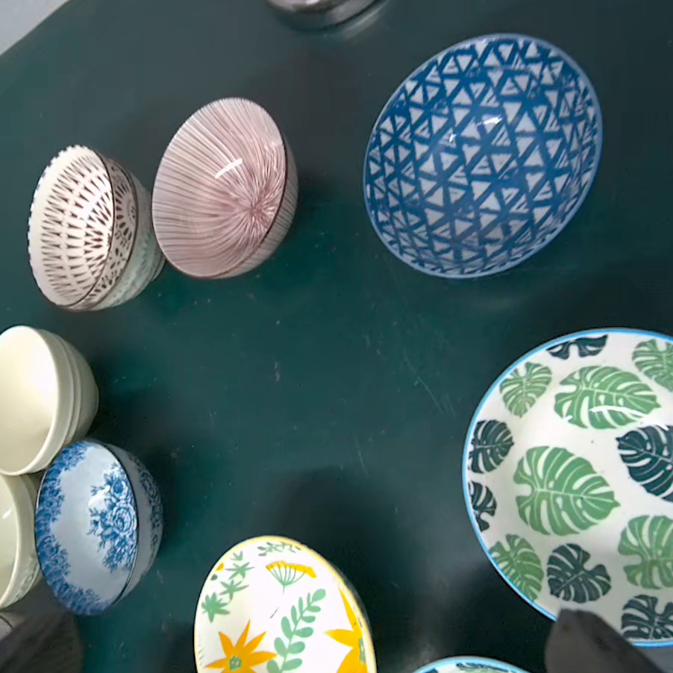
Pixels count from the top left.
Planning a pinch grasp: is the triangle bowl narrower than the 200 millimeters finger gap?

yes

